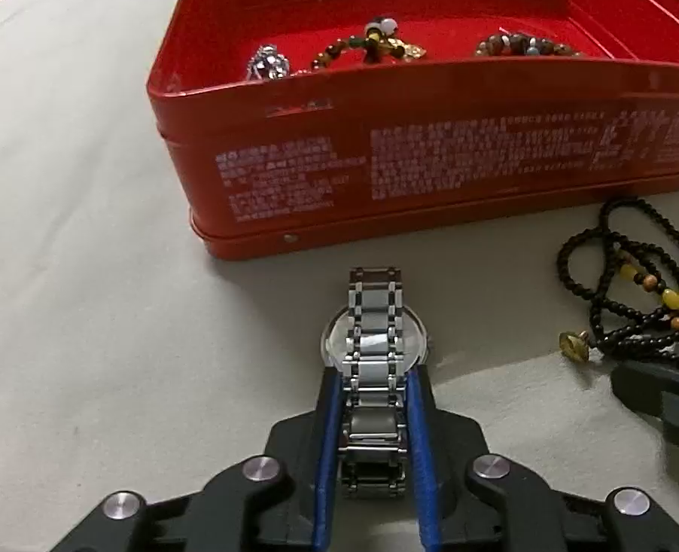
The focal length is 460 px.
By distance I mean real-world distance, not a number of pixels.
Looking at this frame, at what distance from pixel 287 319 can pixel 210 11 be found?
0.180 metres

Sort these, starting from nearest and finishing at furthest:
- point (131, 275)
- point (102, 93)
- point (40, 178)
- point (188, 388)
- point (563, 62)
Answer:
point (563, 62) → point (188, 388) → point (131, 275) → point (40, 178) → point (102, 93)

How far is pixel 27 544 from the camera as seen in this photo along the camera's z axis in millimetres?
100

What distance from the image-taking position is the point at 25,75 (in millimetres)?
268

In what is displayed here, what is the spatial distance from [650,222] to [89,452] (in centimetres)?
22.3

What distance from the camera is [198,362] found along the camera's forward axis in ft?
0.450

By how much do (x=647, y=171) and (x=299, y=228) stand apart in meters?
0.142

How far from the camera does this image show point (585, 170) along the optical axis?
0.150m

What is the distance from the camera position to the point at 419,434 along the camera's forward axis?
0.092 m

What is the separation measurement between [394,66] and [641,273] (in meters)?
0.106

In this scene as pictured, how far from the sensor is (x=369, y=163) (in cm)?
13.3

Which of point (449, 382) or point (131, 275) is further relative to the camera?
point (131, 275)

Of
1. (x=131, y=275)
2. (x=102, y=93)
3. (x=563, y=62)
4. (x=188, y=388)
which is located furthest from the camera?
(x=102, y=93)

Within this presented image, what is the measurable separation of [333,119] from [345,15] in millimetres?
199

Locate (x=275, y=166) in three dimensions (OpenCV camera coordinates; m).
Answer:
(-0.019, -0.031, 0.129)

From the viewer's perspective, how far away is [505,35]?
231 millimetres

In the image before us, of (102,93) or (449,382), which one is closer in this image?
(449,382)

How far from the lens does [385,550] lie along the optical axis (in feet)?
0.338

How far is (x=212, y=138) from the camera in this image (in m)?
0.117

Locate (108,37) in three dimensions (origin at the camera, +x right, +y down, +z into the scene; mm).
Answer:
(-179, -177, 284)

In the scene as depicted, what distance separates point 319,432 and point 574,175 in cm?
12.8

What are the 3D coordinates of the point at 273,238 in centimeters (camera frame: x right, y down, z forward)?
(-2.2, -1.2, 15.3)

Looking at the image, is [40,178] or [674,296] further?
[40,178]
